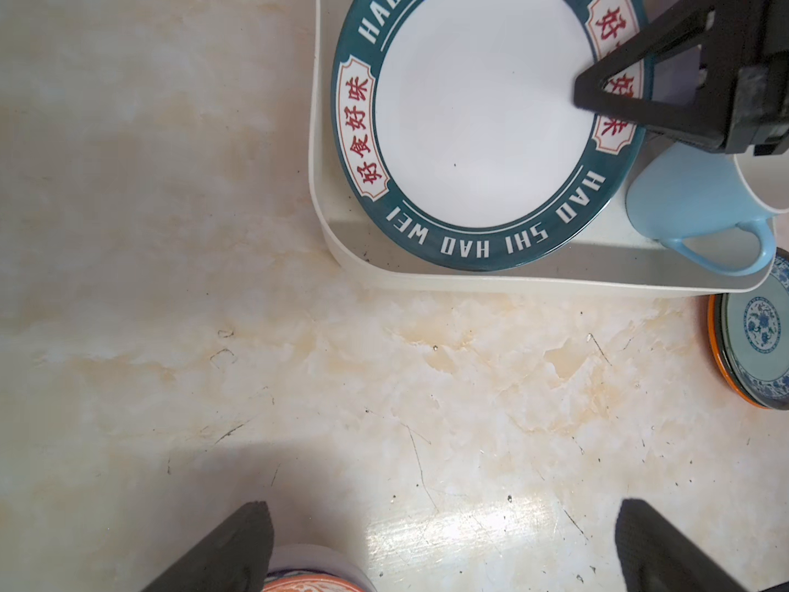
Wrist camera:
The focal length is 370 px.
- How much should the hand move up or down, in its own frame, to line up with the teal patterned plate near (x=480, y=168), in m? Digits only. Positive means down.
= -0.062
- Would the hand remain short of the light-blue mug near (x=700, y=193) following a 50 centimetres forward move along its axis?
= No
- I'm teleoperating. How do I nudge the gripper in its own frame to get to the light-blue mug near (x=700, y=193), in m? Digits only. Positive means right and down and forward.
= (0.203, -0.041, 0.225)
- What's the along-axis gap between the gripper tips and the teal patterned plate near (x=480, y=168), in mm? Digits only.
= 185
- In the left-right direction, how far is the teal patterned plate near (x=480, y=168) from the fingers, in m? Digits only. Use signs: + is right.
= 0.030
